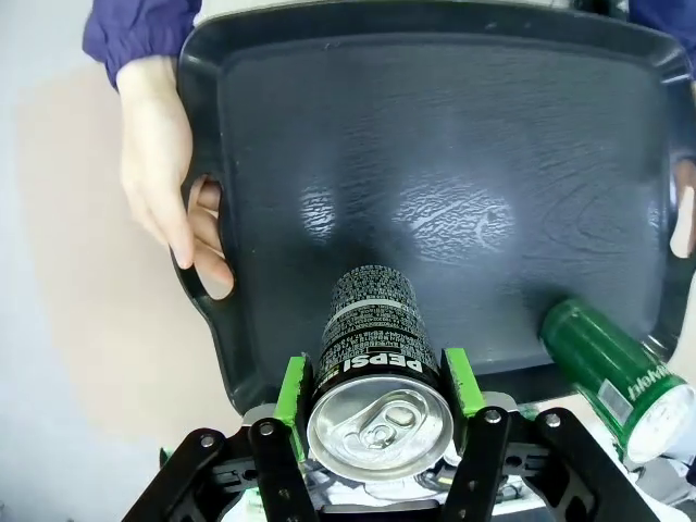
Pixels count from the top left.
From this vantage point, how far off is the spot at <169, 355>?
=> Relative to the camera, the spot at <169, 355> sits at a depth of 50.3 cm.
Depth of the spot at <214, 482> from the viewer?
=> The camera is separated from the spot at <214, 482> by 9.6 cm.
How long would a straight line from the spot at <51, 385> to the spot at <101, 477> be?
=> The distance separating the spot at <51, 385> and the spot at <101, 477> is roughly 31.4 cm.
